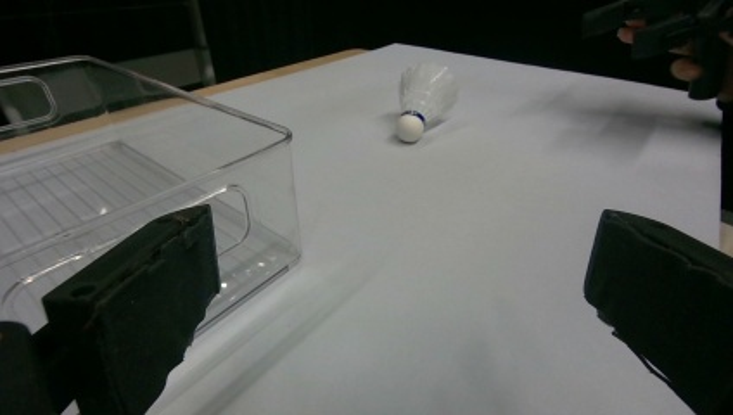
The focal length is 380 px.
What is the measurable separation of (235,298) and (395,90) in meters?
0.369

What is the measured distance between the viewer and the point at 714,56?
35.6 centimetres

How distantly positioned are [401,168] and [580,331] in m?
0.177

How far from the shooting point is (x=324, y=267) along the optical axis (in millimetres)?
217

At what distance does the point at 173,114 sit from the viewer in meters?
0.249

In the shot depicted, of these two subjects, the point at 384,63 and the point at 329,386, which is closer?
the point at 329,386

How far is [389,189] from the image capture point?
287 millimetres

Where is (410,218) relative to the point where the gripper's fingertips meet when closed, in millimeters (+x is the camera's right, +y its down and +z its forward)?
(20, 0, 142)

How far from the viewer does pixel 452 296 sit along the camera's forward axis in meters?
0.199

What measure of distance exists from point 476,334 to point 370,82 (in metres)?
0.407

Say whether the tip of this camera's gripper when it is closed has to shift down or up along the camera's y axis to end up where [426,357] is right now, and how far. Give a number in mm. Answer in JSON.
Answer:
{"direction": "down", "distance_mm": 60}

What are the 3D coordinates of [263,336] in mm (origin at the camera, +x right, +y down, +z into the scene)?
(-49, 61, 178)

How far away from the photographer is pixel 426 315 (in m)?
0.189

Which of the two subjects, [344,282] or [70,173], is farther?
[70,173]

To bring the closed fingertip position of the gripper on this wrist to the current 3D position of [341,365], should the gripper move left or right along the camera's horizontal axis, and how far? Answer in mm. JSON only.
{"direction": "left", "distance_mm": 21}

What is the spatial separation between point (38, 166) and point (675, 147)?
1.849ft

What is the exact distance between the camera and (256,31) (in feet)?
4.853

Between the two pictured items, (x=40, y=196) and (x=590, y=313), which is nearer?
(x=590, y=313)

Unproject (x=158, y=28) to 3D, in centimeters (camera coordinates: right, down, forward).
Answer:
(-82.5, -71.0, 147.2)

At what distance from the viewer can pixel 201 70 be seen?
162.0cm

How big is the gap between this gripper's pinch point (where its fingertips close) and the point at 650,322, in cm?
6.3

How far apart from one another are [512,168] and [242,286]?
235 millimetres

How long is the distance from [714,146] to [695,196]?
12.0 centimetres

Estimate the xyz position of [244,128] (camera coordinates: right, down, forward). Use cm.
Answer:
(-6.5, -4.2, 20.0)

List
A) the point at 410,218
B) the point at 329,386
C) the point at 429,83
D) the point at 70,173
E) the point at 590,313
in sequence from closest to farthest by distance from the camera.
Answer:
the point at 329,386 → the point at 590,313 → the point at 410,218 → the point at 70,173 → the point at 429,83

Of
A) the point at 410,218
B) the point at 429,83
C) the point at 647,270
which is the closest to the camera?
the point at 647,270

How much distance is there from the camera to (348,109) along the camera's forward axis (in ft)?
1.392
